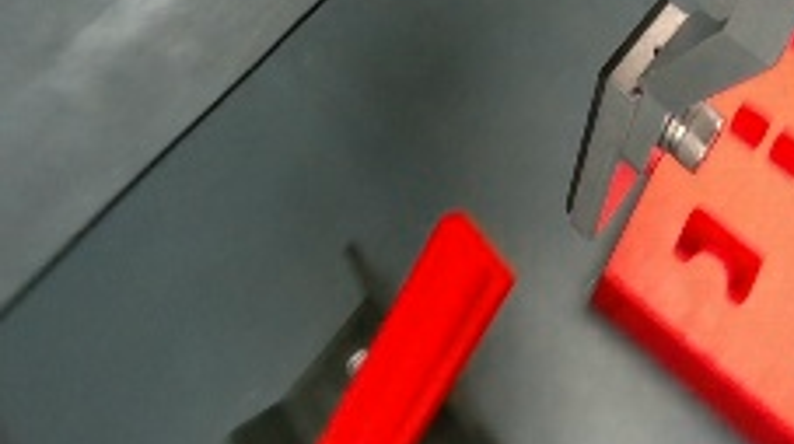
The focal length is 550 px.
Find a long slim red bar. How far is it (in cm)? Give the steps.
Position in the image: (459, 284)
Edge pixels: (365, 365), (438, 407)
Size in pixels = √((438 − 365)² + (407 − 365)²) = 84 px
True size ≈ 4.2 cm
Depth = focal length × true size ÷ size in pixels = 550 × 4.2 ÷ 84 = 27.5 cm
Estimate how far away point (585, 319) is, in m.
0.347
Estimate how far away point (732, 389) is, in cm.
29.0
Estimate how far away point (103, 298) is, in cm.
37.3
